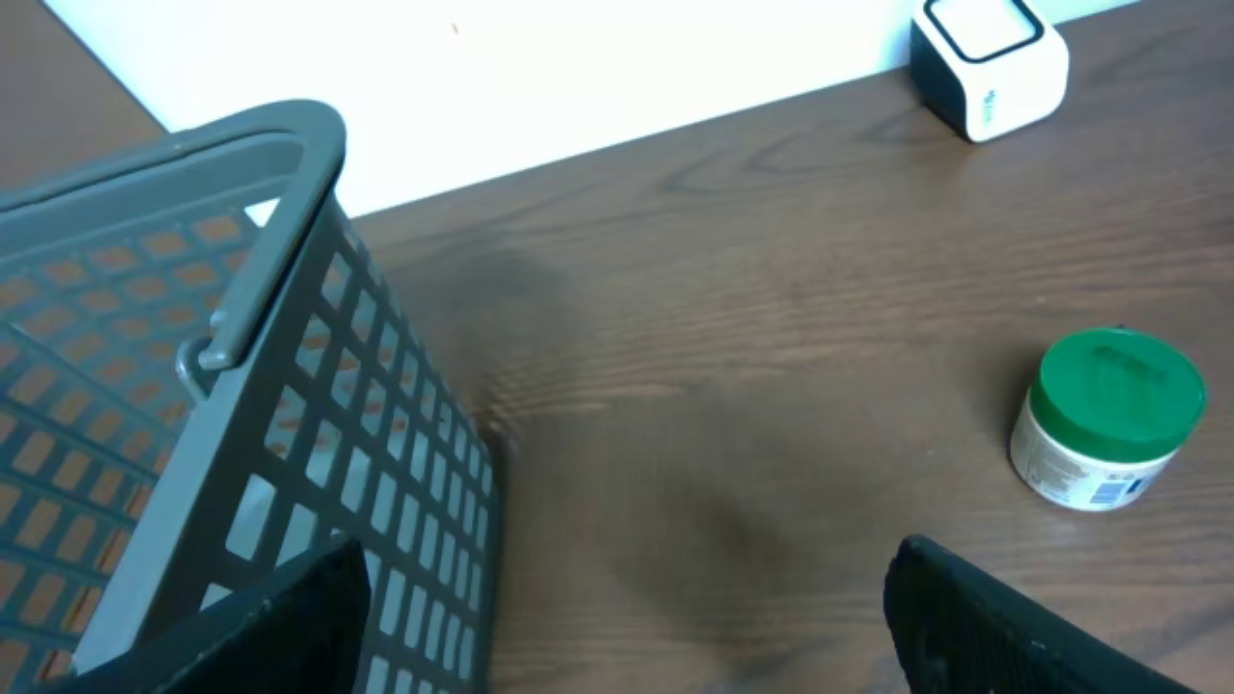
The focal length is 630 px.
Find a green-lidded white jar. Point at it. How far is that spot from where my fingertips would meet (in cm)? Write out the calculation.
Where the fingertips would meet: pixel (615, 569), depth ≈ 9.5 cm
Green-lidded white jar: pixel (1111, 411), depth ≈ 29.4 cm
Ahead = object depth - fingertip depth = 29.4 - 9.5 = 19.9 cm
Right of the fingertips ≈ 23.3 cm
Down from the fingertips ≈ -0.3 cm
Distance = sqrt(ahead^2 + right^2 + down^2) = sqrt(19.9^2 + 23.3^2 + (-0.3)^2) = 30.6 cm
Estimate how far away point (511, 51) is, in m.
0.634
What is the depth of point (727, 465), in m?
0.428
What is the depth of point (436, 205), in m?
0.740
